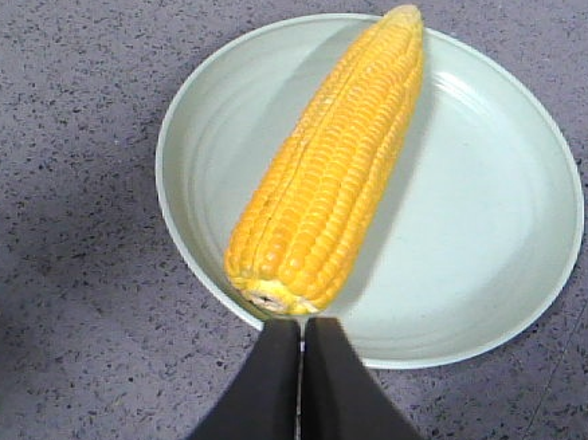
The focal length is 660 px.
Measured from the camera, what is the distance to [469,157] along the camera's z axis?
13.31 inches

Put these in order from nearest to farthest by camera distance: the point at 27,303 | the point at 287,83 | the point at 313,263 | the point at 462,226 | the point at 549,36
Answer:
the point at 313,263 → the point at 27,303 → the point at 462,226 → the point at 287,83 → the point at 549,36

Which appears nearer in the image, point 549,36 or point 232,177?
point 232,177

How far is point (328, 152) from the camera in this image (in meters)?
0.281

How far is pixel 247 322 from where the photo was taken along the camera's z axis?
28.9 centimetres

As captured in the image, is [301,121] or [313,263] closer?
[313,263]

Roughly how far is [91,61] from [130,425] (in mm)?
194

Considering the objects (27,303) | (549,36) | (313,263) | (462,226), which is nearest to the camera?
(313,263)

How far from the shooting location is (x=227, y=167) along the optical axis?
1.054 ft

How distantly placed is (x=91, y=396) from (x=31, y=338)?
0.117 feet

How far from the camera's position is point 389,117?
29.7 cm

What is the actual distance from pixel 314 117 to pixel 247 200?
5.1 cm

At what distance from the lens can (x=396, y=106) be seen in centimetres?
30.2

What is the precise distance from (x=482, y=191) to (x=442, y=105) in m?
0.054

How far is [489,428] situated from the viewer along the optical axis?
274mm

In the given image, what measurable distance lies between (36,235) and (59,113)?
7.0 centimetres

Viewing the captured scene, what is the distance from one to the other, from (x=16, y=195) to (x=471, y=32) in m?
0.270

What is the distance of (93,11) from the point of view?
37.3 centimetres

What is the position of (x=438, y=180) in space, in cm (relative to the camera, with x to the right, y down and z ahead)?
(7.2, -2.0, 33.0)

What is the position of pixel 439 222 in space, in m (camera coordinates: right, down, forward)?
(0.070, 0.001, 0.317)

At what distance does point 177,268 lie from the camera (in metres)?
0.298

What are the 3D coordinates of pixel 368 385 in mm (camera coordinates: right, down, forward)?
(10, 23, 93)

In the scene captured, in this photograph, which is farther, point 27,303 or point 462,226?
point 462,226
